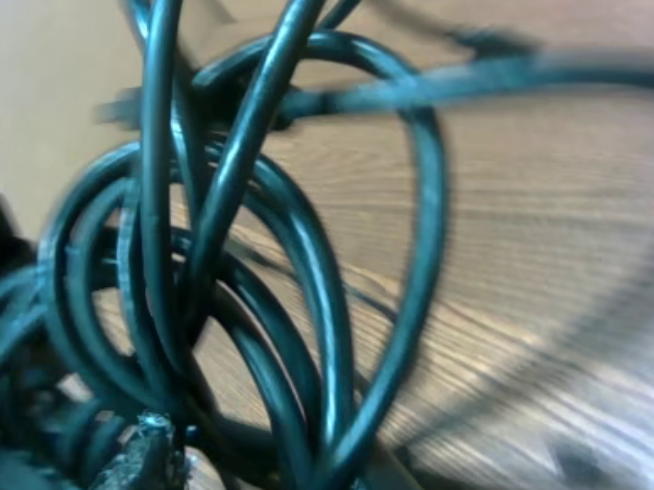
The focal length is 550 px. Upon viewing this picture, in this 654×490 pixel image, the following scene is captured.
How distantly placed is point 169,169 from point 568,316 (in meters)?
0.333

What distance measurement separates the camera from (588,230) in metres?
0.393

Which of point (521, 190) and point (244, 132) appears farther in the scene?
point (521, 190)

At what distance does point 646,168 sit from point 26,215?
0.898 m

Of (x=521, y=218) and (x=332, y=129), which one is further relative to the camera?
(x=332, y=129)

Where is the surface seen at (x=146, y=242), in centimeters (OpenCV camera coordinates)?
(-3.0, 0.0, 9.0)

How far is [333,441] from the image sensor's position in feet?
0.269

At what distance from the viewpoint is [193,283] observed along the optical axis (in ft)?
0.305

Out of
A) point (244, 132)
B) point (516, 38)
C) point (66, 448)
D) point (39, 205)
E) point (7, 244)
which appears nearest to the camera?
point (244, 132)

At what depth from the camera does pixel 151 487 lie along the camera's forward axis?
0.065m

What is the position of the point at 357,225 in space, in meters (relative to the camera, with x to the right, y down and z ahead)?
(0.027, -0.018, 0.519)

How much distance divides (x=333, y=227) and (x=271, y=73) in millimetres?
454

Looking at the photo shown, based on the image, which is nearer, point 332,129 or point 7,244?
point 7,244

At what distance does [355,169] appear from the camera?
0.568 m

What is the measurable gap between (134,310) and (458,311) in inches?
13.59

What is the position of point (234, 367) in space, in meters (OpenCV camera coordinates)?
(-0.086, 0.112, 0.499)

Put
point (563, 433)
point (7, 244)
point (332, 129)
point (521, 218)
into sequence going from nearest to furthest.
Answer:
point (7, 244), point (563, 433), point (521, 218), point (332, 129)

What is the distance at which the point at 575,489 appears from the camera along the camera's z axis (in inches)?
12.18

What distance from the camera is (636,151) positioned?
0.409m

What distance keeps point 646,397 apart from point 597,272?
0.280ft

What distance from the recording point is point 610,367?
1.101ft

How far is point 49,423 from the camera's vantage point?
0.111 meters

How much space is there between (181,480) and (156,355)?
25 millimetres
